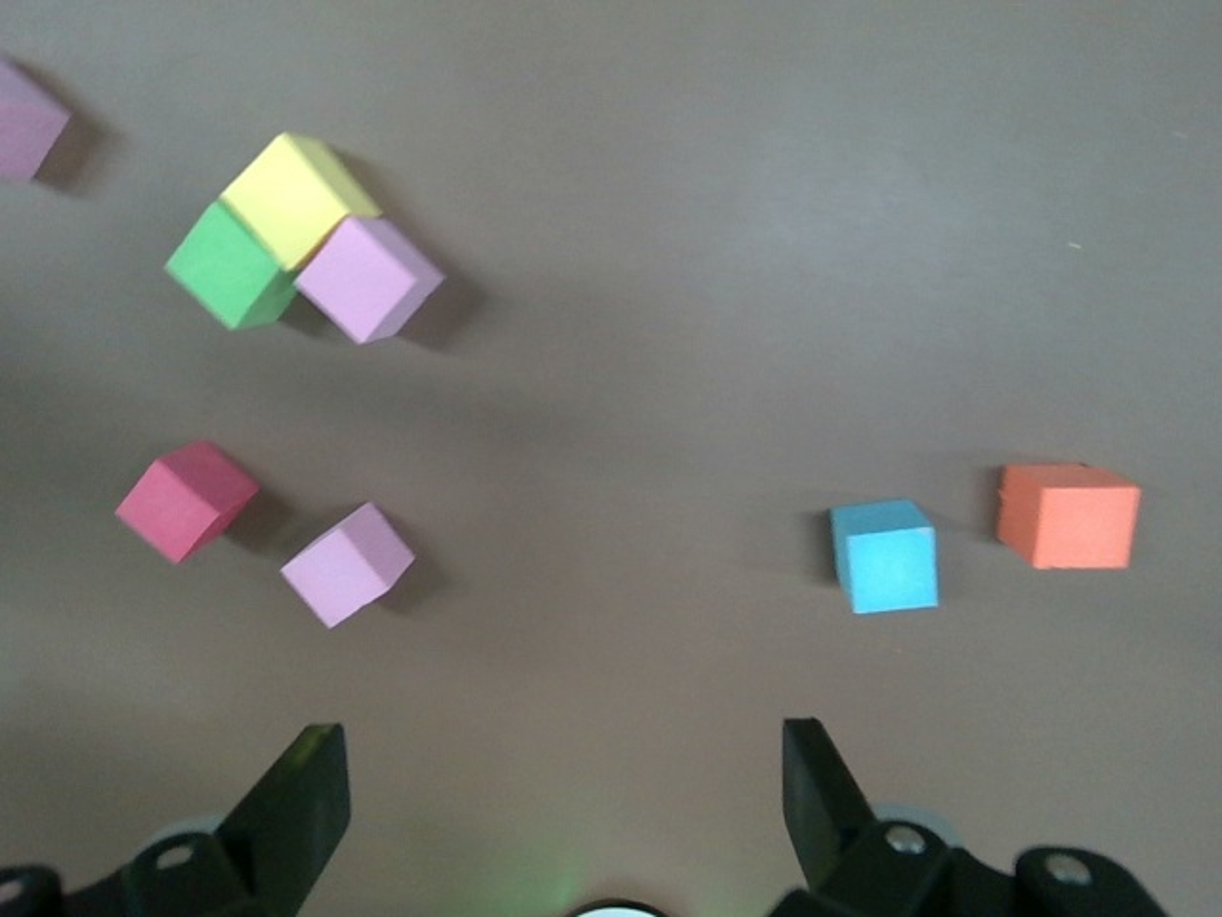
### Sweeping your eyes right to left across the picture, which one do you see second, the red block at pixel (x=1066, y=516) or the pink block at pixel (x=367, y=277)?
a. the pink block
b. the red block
a

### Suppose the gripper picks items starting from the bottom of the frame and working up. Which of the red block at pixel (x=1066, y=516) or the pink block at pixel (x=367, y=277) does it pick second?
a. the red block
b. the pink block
b

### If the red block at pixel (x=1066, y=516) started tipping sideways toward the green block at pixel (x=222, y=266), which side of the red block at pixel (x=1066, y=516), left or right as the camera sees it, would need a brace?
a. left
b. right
a

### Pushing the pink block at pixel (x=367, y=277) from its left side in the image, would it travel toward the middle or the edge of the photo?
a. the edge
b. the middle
b

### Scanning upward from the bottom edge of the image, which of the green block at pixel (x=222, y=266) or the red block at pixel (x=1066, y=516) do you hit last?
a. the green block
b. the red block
a

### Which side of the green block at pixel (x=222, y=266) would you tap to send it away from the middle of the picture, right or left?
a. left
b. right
b

